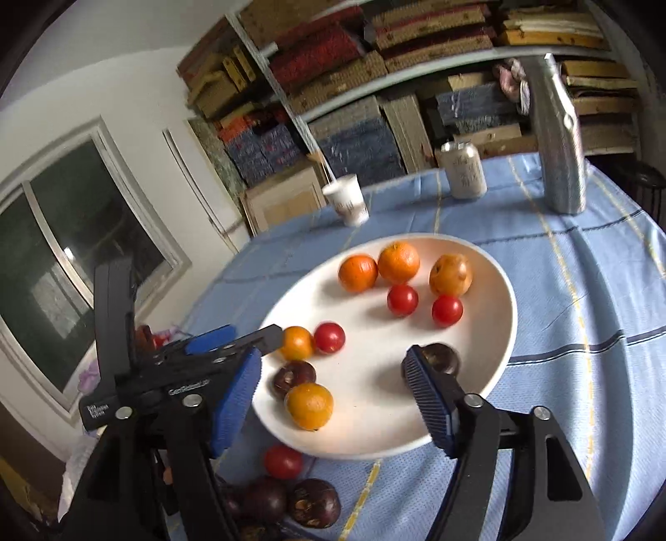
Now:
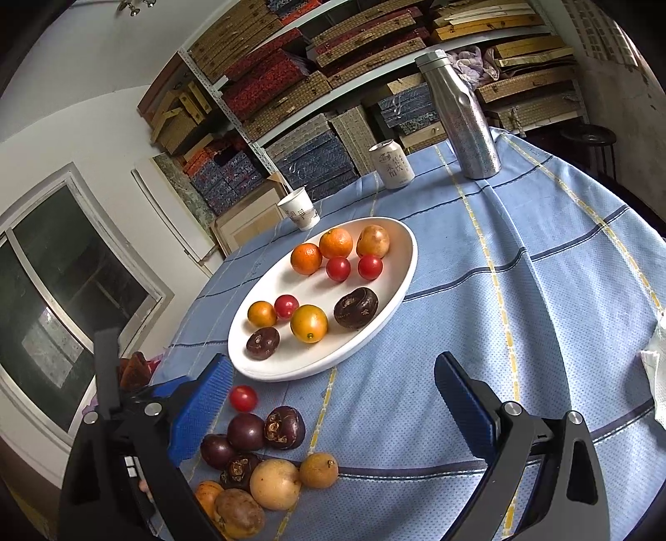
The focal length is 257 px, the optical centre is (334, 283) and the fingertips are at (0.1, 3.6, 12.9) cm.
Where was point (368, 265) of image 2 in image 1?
[447, 309]
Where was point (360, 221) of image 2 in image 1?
[430, 240]
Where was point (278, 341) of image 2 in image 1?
[315, 386]
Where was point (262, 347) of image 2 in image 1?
[294, 392]
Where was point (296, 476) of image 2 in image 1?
out of view
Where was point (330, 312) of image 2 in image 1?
[388, 359]
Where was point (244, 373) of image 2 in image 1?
[270, 428]
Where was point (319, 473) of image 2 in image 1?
out of view
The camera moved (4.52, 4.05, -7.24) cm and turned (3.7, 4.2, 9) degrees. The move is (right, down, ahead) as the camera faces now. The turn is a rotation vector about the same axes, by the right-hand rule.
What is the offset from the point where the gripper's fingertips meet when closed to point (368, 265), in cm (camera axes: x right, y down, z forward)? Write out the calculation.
In image 1: (447, 309)
Lens distortion: too large to triangulate
Depth by eye ≈ 27.3 cm
Right of the camera = (x - centre x) * depth / focal length = (368 - 334) * 27.3 / 257 = 3.6 cm
Down from the camera = (y - centre y) * depth / focal length = (265 - 283) * 27.3 / 257 = -1.9 cm
Offset = (right, down, depth) - fingertips = (3.6, -1.9, 27.3) - (0.1, 3.6, 12.9) = (3.5, -5.5, 14.4) cm
Would the fingertips close on that exact spot? no
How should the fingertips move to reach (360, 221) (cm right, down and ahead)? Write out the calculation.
In image 1: (430, 240)
Lens distortion: too large to triangulate
Depth by eye ≈ 35.3 cm
Right of the camera ≈ 3.6 cm
Down from the camera ≈ -8.7 cm
Offset = (right, down, depth) - fingertips = (3.6, -8.7, 35.3) - (0.1, 3.6, 12.9) = (3.5, -12.3, 22.4) cm
Would the fingertips close on that exact spot? no
